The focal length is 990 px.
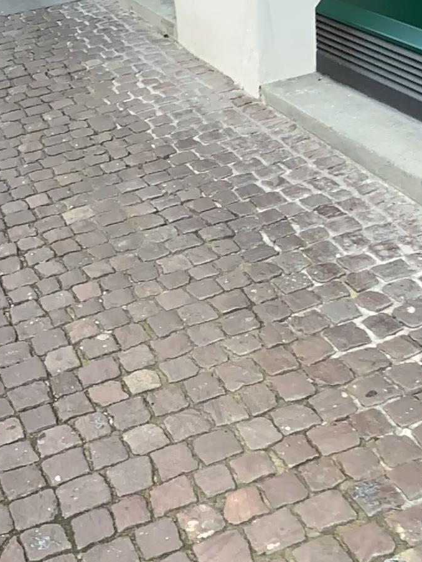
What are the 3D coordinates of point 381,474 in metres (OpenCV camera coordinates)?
(0.37, 0.42, 2.15)

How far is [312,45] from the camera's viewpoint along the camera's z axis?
4.19 meters

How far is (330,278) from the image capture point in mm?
2884

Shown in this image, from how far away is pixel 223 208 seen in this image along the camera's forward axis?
11.0 feet

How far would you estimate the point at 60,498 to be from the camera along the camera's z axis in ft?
7.29

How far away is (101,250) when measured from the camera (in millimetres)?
3197

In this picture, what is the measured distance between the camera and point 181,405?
2456mm

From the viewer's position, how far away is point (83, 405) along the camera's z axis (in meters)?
2.51

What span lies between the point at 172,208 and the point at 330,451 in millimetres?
1386

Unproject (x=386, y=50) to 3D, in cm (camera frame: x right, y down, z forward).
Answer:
(65, -85, 367)

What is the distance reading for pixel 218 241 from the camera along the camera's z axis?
125 inches

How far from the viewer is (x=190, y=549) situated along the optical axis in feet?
6.69

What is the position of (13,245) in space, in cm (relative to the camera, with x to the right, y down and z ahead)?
(-66, -12, 330)
